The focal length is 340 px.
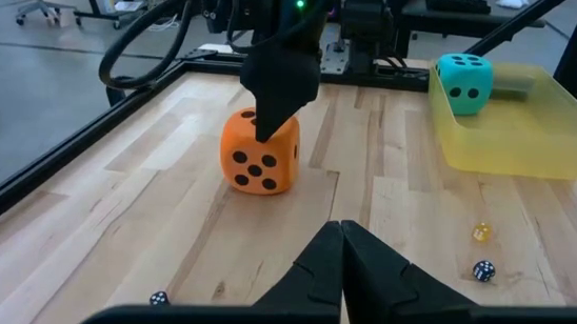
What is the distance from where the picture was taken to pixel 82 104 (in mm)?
2677

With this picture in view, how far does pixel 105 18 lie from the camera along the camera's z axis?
14.127 feet

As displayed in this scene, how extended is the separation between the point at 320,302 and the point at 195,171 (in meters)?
0.416

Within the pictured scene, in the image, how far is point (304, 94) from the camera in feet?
0.919

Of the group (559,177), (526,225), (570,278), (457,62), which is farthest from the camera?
(457,62)

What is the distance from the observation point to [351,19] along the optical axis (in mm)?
578

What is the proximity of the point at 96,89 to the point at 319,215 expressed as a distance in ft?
9.956

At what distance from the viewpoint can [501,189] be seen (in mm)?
405

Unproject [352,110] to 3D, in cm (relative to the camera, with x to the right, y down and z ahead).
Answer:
(11.0, -8.7, 58.3)

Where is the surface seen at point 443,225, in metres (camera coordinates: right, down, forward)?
(0.171, 0.070, 0.361)

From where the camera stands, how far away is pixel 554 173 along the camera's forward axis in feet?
1.351

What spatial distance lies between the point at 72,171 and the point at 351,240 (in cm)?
47.7

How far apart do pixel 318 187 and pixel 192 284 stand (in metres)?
0.183

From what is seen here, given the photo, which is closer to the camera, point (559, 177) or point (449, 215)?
point (449, 215)

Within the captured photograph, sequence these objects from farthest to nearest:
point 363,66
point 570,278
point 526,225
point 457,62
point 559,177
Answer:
point 363,66 > point 457,62 > point 559,177 > point 526,225 > point 570,278

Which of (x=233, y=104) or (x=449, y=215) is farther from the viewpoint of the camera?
(x=233, y=104)

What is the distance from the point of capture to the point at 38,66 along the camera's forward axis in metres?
3.295

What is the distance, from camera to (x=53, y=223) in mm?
384

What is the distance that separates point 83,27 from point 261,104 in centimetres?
488.6

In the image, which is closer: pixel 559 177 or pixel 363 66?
pixel 559 177

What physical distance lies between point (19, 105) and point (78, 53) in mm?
1128

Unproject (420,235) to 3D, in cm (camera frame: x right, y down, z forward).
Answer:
(14.1, 7.8, 35.1)

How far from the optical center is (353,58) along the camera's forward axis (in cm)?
65.7
